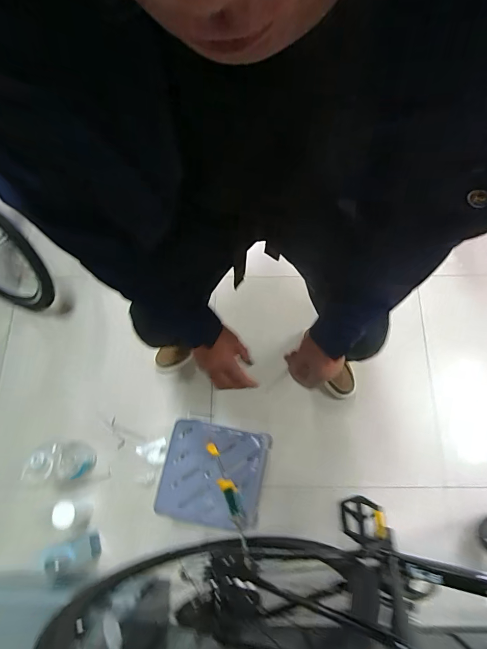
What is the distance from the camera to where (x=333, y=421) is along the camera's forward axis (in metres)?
1.162

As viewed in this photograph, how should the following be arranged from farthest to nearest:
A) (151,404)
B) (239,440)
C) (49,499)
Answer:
(151,404)
(49,499)
(239,440)

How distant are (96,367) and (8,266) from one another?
0.482m

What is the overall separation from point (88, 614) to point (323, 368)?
700 mm

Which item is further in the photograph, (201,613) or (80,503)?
(80,503)

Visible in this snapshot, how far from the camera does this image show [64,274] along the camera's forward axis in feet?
4.344

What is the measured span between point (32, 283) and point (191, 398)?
77.4 cm

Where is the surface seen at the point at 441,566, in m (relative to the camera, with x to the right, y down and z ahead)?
(0.426, 0.522, 0.662)

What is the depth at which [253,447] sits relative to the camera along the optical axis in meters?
0.919

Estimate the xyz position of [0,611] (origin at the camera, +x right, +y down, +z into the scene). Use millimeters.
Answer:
(-656, 777, 857)

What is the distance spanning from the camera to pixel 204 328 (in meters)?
0.615

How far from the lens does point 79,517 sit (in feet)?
3.331

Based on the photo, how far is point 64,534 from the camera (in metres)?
1.012

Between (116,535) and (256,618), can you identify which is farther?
(116,535)

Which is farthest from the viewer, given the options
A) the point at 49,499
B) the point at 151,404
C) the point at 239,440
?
the point at 151,404

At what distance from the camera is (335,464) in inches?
42.94

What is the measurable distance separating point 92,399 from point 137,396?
14.9 cm

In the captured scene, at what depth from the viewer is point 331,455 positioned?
111.0cm

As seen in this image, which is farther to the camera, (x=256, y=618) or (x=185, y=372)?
(x=185, y=372)

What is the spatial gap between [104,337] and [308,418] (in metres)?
0.802

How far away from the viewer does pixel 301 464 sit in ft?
3.643

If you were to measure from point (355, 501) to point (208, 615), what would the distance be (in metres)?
0.389

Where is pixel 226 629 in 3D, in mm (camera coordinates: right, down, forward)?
(-35, 630, 633)
